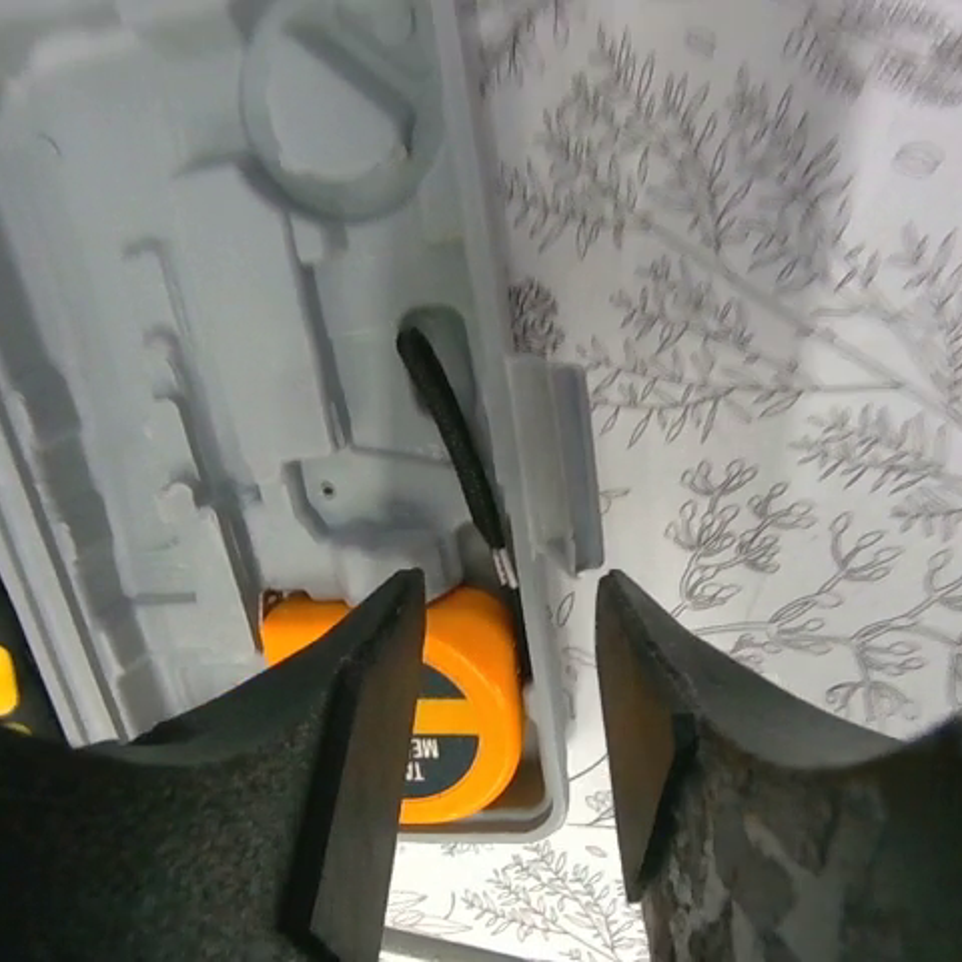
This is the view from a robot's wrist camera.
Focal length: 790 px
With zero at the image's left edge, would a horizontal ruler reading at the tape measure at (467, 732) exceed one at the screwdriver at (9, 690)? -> Yes.
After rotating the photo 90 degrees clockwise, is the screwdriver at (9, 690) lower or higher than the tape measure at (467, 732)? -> Higher.
